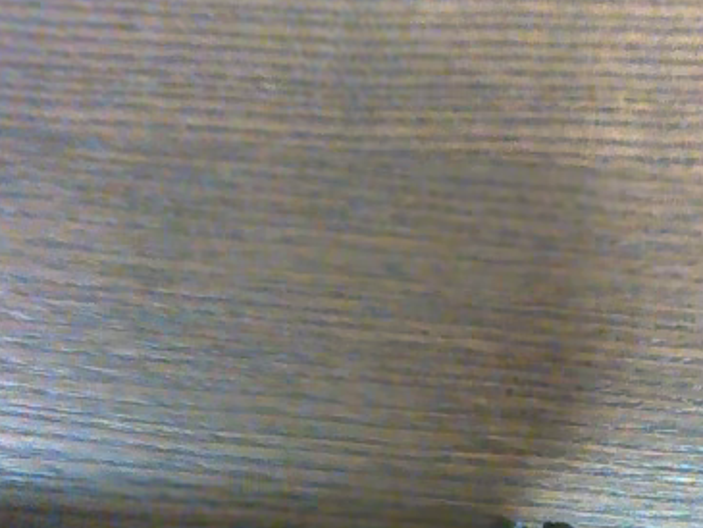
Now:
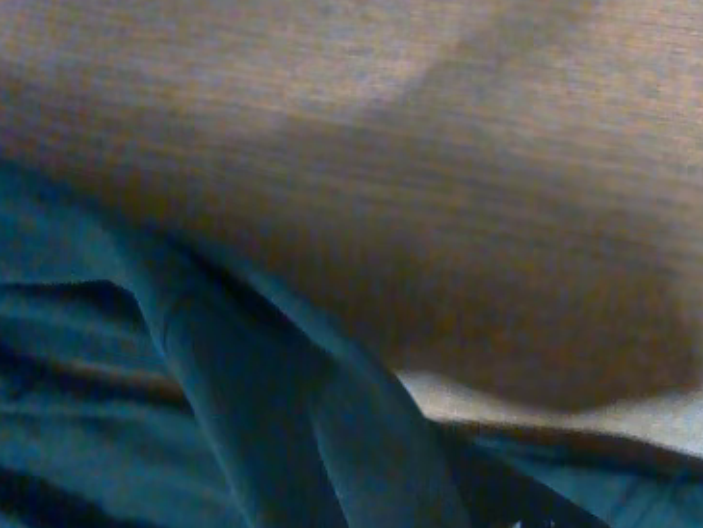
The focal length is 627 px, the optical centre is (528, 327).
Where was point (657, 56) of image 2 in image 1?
[297, 335]
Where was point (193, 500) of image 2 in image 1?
out of view
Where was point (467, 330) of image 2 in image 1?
out of view
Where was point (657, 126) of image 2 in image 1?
[311, 445]
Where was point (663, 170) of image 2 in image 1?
[330, 517]
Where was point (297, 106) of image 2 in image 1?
out of view
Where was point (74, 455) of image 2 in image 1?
out of view
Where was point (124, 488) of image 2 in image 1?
out of view
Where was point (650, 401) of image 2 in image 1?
out of view
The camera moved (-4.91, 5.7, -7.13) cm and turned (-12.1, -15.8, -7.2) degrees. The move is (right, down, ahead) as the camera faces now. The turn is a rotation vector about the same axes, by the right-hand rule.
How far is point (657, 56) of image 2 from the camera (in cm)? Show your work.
Same point in image 1: (297, 335)
Lens distortion: small
Without the rotation = (297, 335) rotated by (12.1, 15.8, 7.2) degrees = (486, 186)
Shift in x = 486 − 657 = -171 px
Pixels from centre = 486 − 528 = -42 px
Depth = (focal length × move right − pixels from centre × move ahead) ÷ shift = (627 × (-4.91) − (-42) × (-7.13)) ÷ (-171) = (-3078.57 − 299.46) ÷ (-171) = -3378.03 ÷ (-171) = 19.8 cm
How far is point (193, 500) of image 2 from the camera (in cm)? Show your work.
Same point in image 1: out of view, so can't triangulate
Depth by eye ≈ 27.2 cm
